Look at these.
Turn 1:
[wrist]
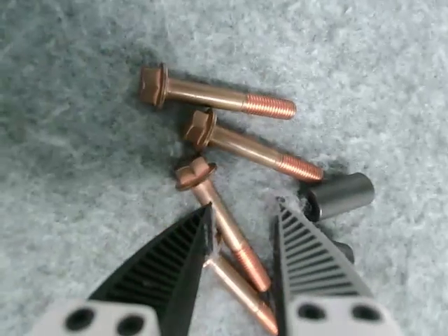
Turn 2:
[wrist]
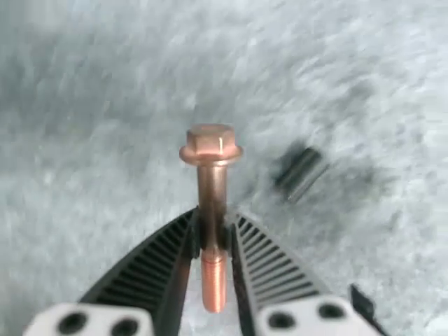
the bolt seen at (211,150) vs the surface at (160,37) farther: surface at (160,37)
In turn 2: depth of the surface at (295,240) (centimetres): 21
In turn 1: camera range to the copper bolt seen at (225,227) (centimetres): 14
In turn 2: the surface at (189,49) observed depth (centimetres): 19
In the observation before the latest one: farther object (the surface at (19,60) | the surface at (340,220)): surface at (340,220)
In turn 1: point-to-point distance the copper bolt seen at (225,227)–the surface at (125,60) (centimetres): 8
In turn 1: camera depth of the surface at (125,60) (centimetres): 13
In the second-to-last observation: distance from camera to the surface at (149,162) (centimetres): 14
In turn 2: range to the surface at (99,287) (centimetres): 8
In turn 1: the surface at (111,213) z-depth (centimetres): 13
